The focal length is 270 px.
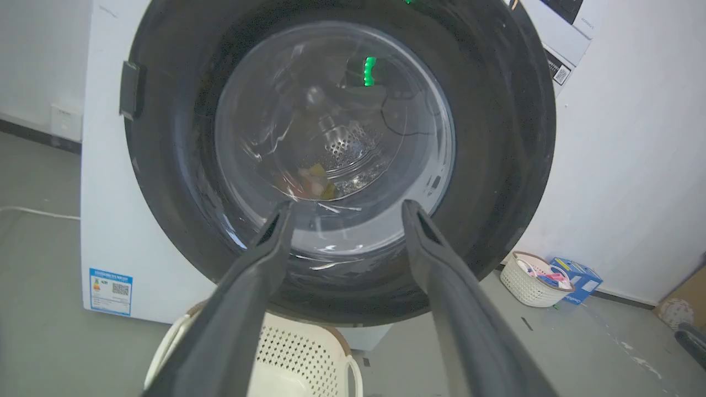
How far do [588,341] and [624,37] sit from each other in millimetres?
1279

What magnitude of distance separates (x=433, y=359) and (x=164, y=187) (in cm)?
78.9

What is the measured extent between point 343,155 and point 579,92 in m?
1.089

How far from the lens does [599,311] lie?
1.497m

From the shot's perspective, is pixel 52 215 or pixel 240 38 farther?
pixel 52 215

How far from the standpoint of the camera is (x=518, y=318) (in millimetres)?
1124

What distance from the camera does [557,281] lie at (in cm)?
125.9

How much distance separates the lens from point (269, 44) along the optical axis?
326mm

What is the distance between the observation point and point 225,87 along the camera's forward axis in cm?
33.8

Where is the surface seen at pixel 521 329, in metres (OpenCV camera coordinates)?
(0.680, 0.549, 1.058)

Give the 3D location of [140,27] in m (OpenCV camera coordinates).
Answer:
(-0.222, -0.174, 0.269)

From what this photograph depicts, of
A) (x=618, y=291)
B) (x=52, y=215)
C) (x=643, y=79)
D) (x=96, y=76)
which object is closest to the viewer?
(x=96, y=76)

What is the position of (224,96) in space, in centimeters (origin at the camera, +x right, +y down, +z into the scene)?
(-16.4, -12.4, 34.3)

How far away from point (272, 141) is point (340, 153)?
10.3 centimetres

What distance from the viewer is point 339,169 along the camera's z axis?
16.98 inches

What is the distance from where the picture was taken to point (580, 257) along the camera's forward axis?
4.725ft

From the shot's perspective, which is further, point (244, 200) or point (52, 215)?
point (52, 215)

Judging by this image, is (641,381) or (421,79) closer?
(421,79)

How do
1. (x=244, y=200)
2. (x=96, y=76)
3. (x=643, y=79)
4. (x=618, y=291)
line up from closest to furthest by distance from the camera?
(x=96, y=76) → (x=244, y=200) → (x=643, y=79) → (x=618, y=291)

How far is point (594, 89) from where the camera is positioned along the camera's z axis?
98.3 centimetres

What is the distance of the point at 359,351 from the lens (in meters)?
0.653

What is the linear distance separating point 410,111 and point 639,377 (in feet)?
5.440

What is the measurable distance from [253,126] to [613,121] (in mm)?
1404
